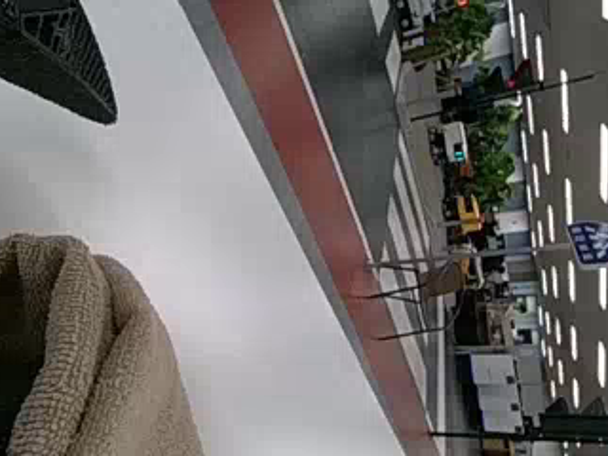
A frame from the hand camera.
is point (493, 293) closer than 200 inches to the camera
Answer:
no
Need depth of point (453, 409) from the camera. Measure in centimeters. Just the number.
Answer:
631.7
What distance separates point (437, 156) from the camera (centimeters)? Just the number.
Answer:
801.2
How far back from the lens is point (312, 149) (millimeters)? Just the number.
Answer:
2926
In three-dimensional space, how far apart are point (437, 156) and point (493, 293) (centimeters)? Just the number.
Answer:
283.8
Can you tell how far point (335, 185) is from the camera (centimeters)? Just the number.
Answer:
322.2
